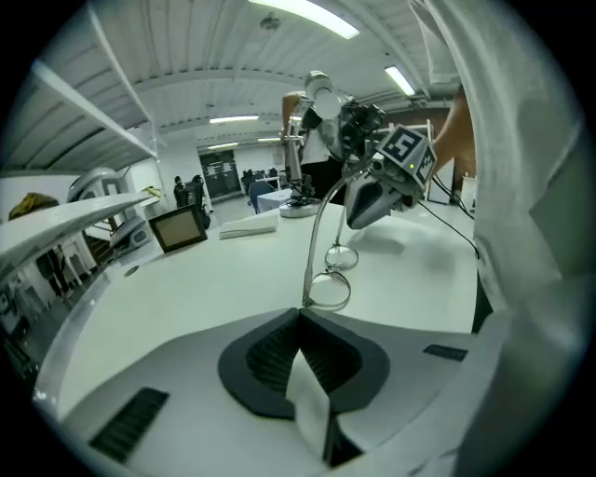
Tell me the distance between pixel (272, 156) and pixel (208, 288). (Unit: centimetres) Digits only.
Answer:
536.1
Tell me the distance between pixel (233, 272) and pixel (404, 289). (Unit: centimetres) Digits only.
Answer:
25.9
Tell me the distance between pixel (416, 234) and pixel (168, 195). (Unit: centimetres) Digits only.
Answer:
501.2
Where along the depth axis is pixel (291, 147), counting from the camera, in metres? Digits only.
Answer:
0.390
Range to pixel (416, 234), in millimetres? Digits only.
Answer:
251
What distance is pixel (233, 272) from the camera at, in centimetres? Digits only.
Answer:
22.8
